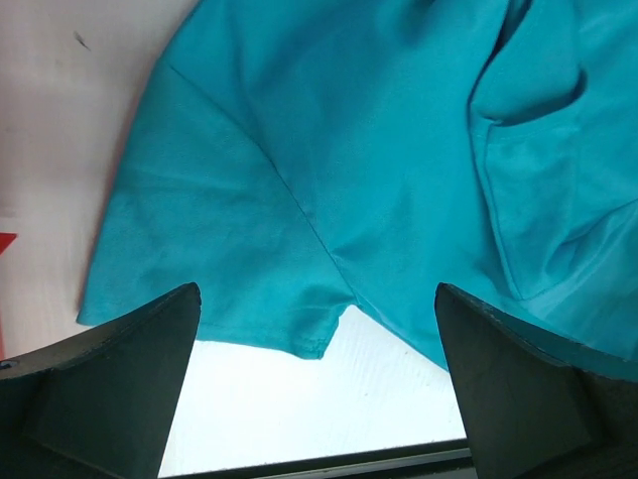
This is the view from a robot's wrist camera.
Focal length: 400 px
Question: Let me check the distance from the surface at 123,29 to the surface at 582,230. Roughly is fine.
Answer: 31 cm.

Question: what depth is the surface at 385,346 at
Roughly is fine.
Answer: 29 cm.

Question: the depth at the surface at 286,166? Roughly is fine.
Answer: 20 cm.

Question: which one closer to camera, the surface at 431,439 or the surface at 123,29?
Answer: The surface at 123,29.

